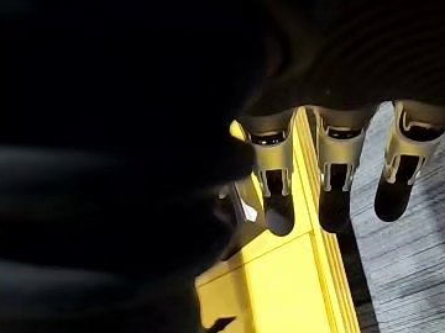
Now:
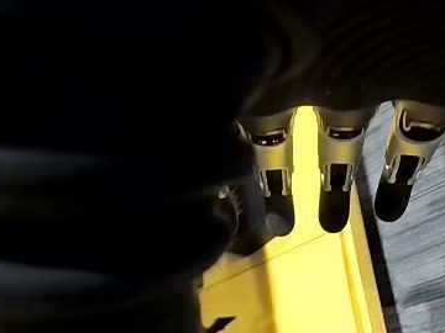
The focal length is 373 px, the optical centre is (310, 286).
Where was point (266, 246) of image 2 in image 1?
[242, 250]
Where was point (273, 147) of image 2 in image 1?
on the gripper
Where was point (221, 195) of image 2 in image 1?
on the gripper
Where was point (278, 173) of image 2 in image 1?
on the gripper
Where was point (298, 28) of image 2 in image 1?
on the gripper
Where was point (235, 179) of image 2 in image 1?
on the gripper
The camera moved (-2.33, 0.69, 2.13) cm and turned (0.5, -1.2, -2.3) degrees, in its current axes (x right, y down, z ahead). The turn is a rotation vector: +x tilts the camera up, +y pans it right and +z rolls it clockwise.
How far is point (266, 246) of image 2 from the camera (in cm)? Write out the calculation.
Same point in image 1: (242, 250)
Lens distortion: small
Corrected for the turn = (242, 250) rotated by (-0.5, 1.2, 2.3) degrees = (252, 251)
Parallax in x = 252 - 266 = -14 px
Pixels from centre = 252 - 310 = -58 px
Depth = (focal length * move right - pixels from centre * move ahead) / parallax = (373 * (-2.33) - (-58) * 2.13) / (-14) = (-869.09 - (-123.54)) / (-14) = -745.55 / (-14) = 53.3 cm
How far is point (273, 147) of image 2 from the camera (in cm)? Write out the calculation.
Same point in image 1: it moves with the camera, so can't triangulate
Depth by eye ≈ 11.9 cm
